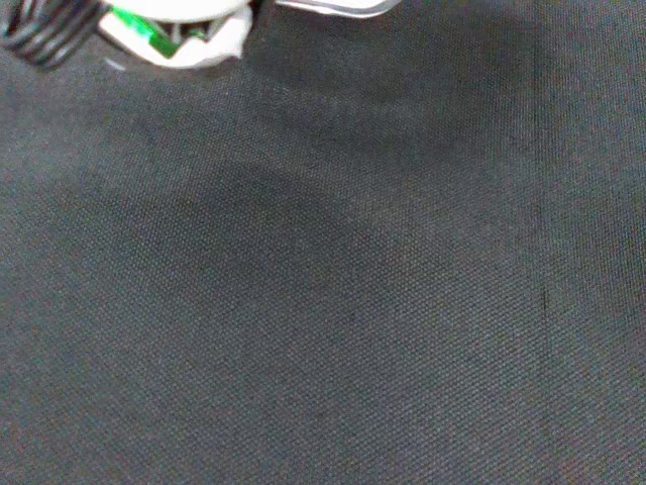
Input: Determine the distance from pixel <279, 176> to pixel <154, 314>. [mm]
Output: It comes to 40 millimeters.
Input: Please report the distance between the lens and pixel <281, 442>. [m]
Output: It's 0.111 meters away.
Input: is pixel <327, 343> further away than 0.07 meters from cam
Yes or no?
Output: yes
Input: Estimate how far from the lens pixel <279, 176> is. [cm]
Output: About 13.5 centimeters.
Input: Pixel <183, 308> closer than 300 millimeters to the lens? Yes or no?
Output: yes
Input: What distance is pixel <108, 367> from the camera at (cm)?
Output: Roughly 11.5 centimeters.
